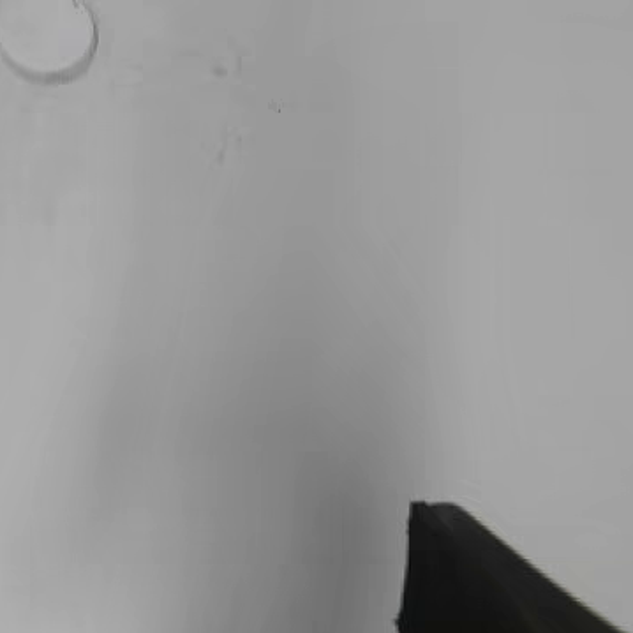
Query: Sideways move to line up with the cap seen at <48, 36>, please.
a: right by 5.4 centimeters b: left by 5.4 centimeters
Result: b: left by 5.4 centimeters
Query: Along the gripper's pointing direction, would the cap seen at <48, 36> lie beyond a 40 centimeters advance?
a: No b: Yes
Result: a: No
